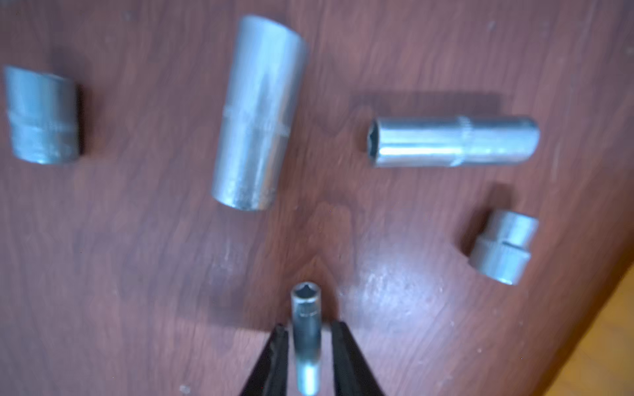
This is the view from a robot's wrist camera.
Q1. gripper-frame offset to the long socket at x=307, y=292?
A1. Left 2 mm; up 18 mm; forward 2 mm

